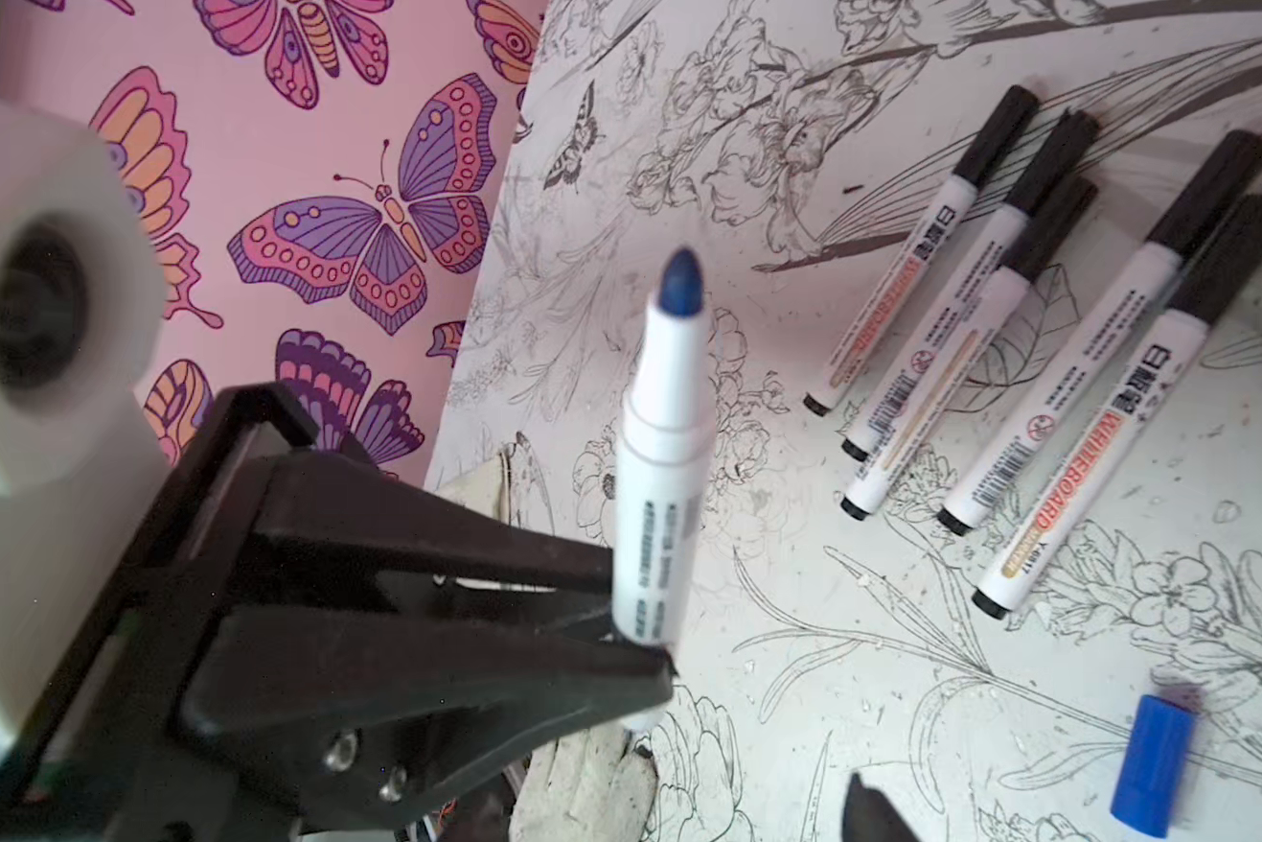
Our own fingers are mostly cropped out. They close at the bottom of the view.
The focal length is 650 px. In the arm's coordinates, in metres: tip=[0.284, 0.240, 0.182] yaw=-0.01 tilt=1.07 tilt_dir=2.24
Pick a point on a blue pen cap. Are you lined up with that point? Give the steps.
Blue pen cap: at (1160, 725)
Going straight down, the gripper lands at: (1088, 751)
Offset right in the image ≈ 0.023 m
Offset up in the image ≈ 0.008 m
Image right, in the arm's axes = (cos(yaw), sin(yaw)) = (cos(-0.01), sin(-0.01)) = (1.000, -0.010)
Image up, in the arm's axes = (-sin(yaw), cos(yaw)) = (0.010, 1.000)
Move = offset right × image right + offset up × image up = 0.023 × (1.000, -0.010) + 0.008 × (0.010, 1.000) = (0.023, 0.008) m
New position = tip + move = (0.284, 0.240) + (0.023, 0.008) = (0.307, 0.248) m
Distance to move = √(0.023² + 0.008²) = 0.024 m
Lined up (within 0.02 m)? 0.024 ≥ 0.02, so no
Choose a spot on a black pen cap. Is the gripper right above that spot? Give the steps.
Black pen cap: at (1021, 102)
Going straight down, the gripper lands at: (1088, 751)
Offset right in the image ≈ 0.017 m, after correcting for the viewing angle (in raw pixels, the point is left of the landing spot)
Offset up in the image ≈ 0.210 m
Image right, in the arm's axes = (cos(yaw), sin(yaw)) = (cos(-0.01), sin(-0.01)) = (1.000, -0.010)
Image up, in the arm's axes = (-sin(yaw), cos(yaw)) = (0.010, 1.000)
Move = offset right × image right + offset up × image up = 0.017 × (1.000, -0.010) + 0.210 × (0.010, 1.000) = (0.019, 0.210) m
New position = tip + move = (0.284, 0.240) + (0.019, 0.210) = (0.303, 0.450) m
Distance to move = √(0.019² + 0.210²) = 0.211 m
Lined up (within 0.02 m)? 0.211 ≥ 0.02, so no
